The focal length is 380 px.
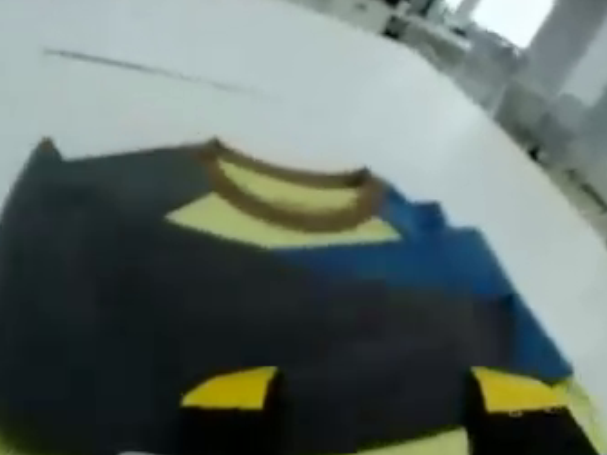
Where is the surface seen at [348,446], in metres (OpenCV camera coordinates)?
(0.015, 0.092, 0.143)

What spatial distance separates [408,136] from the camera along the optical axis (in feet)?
1.42

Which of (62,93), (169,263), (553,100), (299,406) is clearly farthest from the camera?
(553,100)

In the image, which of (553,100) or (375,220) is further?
(553,100)

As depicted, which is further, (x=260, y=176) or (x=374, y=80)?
(x=374, y=80)

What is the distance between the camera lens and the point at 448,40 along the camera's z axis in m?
2.38

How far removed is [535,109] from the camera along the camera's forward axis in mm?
2758

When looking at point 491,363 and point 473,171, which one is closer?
point 491,363

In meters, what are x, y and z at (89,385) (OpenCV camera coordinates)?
(-0.084, 0.059, 0.122)

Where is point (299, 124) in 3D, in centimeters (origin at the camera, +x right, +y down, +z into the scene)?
(-0.5, -9.5, 34.9)

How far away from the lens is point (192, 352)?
15.2cm

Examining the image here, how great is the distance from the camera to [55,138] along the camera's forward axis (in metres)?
0.21

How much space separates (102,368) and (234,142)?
199 mm

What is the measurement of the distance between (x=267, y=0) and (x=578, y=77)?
12.188 feet

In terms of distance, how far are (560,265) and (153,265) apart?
38.2cm

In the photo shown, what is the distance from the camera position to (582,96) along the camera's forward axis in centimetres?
310.4

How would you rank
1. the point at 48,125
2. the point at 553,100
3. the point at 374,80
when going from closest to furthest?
the point at 48,125
the point at 374,80
the point at 553,100

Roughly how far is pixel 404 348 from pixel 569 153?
3224 mm

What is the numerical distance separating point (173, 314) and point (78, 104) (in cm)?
19.1

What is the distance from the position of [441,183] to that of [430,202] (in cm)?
7.6

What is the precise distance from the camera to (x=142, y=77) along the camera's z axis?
1.014ft

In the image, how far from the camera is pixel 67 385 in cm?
11.8

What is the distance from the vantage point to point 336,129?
14.57 inches
